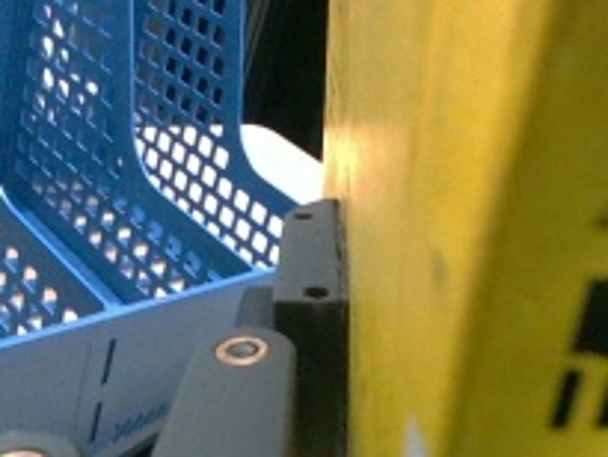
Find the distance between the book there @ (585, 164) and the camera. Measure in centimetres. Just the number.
3.5
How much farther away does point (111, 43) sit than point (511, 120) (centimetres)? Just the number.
34.1
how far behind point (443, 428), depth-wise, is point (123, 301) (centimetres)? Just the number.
36.0
